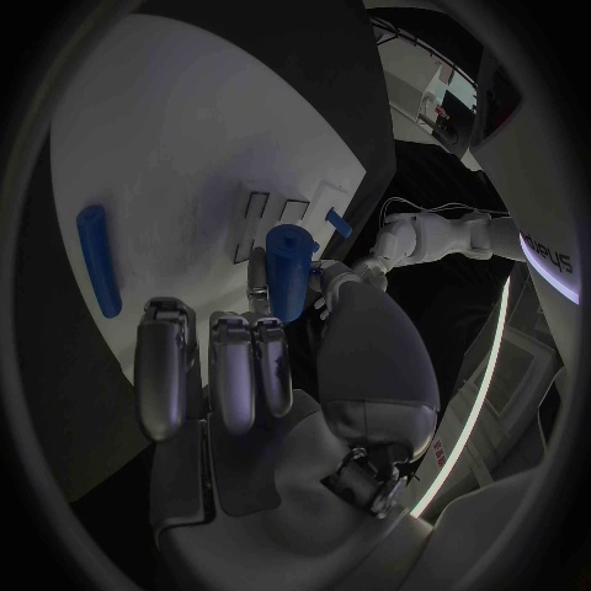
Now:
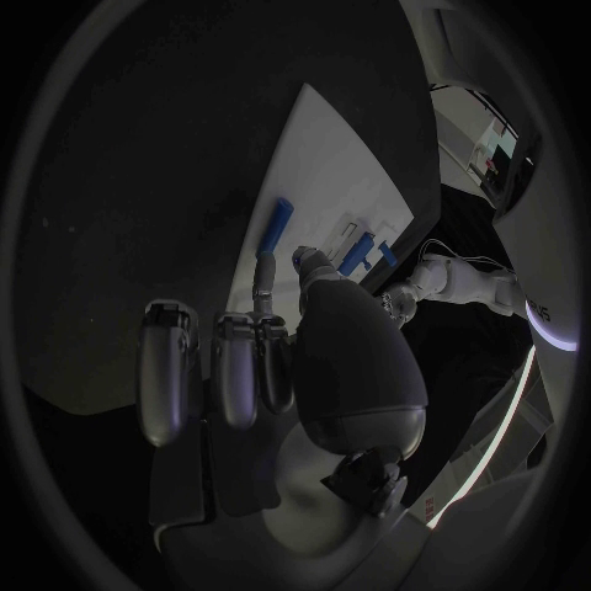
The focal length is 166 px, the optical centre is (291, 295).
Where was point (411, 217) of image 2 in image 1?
[363, 174]
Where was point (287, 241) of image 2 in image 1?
[153, 262]
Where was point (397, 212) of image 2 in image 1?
[344, 170]
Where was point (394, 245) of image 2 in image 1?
[347, 213]
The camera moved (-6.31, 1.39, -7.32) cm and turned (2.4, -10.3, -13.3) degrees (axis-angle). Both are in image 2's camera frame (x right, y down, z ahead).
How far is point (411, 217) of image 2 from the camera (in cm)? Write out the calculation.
Match in image 1: (363, 174)
Lens distortion: too large to triangulate
Depth by eye ≈ 31.7 cm
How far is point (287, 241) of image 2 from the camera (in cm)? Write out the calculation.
Match in image 1: (153, 262)
Lens distortion: too large to triangulate
Depth by eye ≈ 17.3 cm
